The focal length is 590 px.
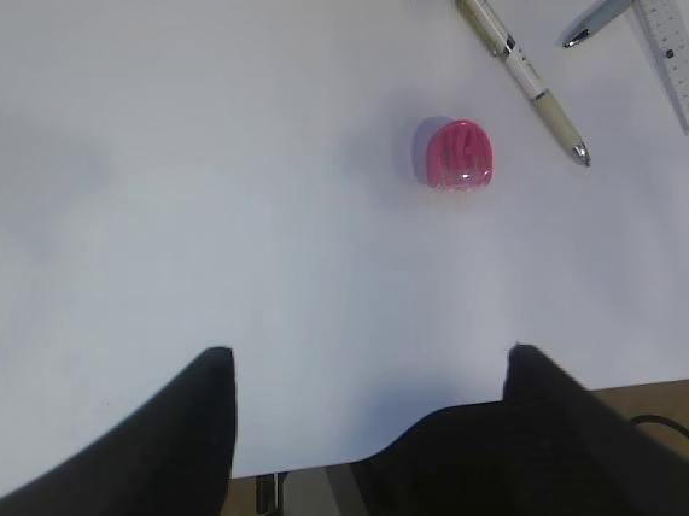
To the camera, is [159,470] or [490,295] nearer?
[159,470]

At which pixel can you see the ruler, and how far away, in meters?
(673, 46), 0.380 meters

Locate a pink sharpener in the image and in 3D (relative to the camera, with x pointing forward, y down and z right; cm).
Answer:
(459, 157), at (34.3, -5.9, 6.7)

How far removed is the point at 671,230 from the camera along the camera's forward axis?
1.265 feet

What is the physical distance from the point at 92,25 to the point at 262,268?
0.524 ft

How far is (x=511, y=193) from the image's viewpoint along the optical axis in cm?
36.6

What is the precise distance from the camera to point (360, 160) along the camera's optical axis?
34.8 centimetres

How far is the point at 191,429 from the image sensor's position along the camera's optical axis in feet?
0.308

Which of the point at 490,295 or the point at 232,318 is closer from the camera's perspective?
the point at 232,318

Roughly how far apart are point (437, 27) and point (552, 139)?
0.100m

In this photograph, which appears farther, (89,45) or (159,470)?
(89,45)

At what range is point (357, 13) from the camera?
0.347 m

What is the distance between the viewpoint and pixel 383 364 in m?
0.352

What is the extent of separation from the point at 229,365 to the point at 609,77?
0.353 meters

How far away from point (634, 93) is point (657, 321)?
14.9cm

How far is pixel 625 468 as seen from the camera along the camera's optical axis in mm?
76

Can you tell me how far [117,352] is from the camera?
0.326 metres

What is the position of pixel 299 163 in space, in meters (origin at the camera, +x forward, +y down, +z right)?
(0.342, -0.055, -0.026)

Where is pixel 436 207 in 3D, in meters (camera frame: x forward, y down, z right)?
(0.357, -0.030, 0.056)
